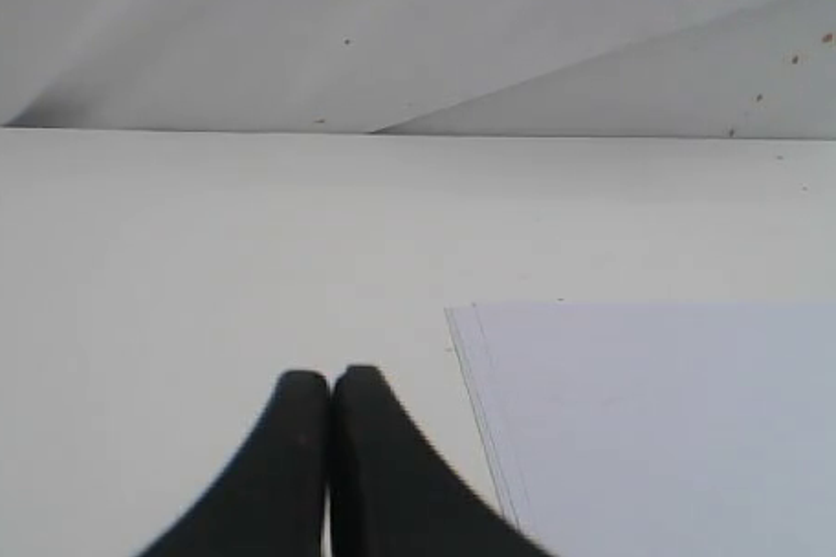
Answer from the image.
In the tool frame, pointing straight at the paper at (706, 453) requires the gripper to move down.
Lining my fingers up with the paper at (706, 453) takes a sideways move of 0.171 meters to the right.
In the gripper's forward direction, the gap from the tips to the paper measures 0.247 meters.
